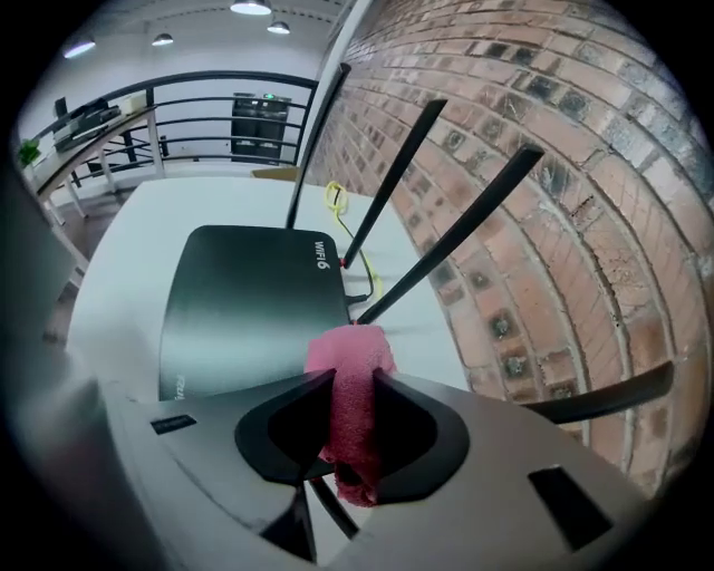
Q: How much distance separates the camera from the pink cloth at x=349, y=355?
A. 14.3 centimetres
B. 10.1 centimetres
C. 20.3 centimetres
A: B
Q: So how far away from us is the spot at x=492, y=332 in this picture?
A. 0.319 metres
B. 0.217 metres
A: B
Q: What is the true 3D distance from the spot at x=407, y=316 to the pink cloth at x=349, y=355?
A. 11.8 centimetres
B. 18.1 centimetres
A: B
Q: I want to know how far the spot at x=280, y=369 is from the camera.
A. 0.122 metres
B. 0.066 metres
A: A
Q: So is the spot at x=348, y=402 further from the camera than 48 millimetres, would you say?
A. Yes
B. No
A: A
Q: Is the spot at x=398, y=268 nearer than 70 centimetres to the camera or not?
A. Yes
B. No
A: A
